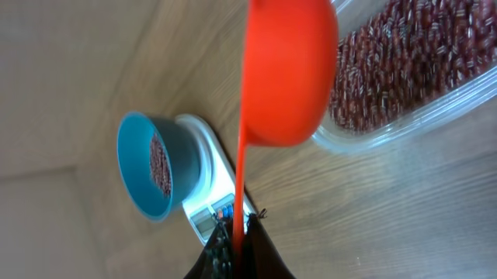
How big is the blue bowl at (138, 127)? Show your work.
True size ≈ 15.7 cm
Edge pixels: (158, 118), (158, 221)
Apparent size = 221 − 118 = 103 px
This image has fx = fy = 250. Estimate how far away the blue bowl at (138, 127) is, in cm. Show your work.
Depth = focal length × true size / apparent size = 250 × 15.7 / 103 = 38.1 cm
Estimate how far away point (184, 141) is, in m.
0.365
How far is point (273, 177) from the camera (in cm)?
35.0
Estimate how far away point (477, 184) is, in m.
0.209
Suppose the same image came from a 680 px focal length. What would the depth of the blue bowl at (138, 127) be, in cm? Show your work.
Depth = focal length × true size / apparent size = 680 × 15.7 / 103 = 103.7 cm
